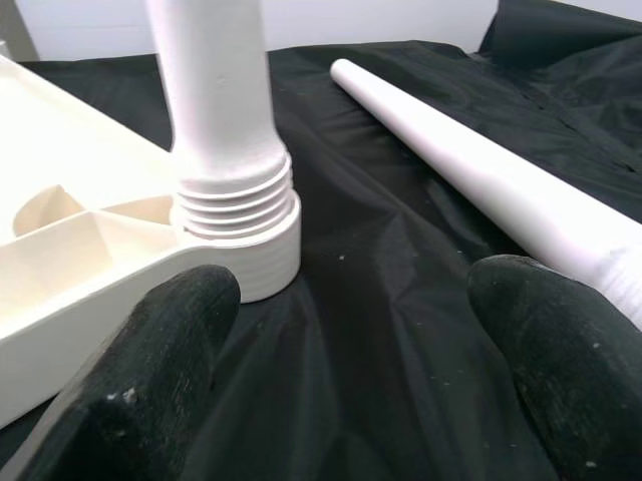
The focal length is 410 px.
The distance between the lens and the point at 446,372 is 12.9 centimetres.
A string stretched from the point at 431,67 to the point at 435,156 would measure 27.5 centimetres.
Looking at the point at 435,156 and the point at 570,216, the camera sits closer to the point at 570,216.
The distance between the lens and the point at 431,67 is 44.7 centimetres.
